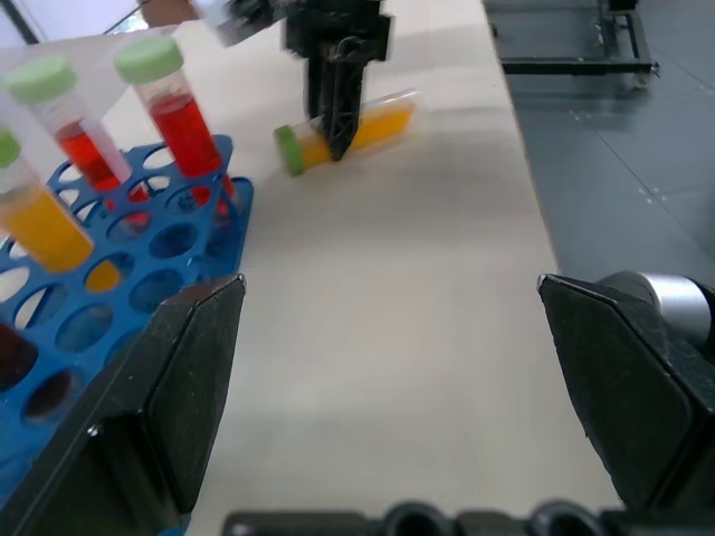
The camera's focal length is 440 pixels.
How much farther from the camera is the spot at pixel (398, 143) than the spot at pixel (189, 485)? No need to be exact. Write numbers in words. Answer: Twenty-seven centimetres.
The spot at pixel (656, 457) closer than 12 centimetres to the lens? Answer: Yes.
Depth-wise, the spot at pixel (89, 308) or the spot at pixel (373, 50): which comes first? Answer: The spot at pixel (89, 308).
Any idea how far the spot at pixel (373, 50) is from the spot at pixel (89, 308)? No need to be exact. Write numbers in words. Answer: Twenty-two centimetres.
